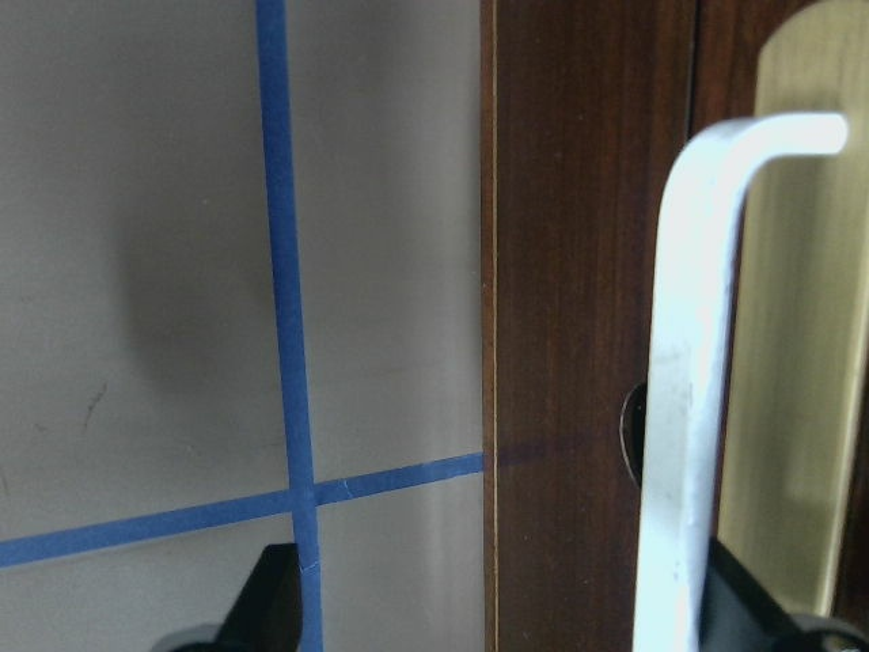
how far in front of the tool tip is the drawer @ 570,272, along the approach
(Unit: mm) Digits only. 57
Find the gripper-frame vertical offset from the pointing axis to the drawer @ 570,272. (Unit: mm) 70 up
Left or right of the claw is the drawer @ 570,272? right
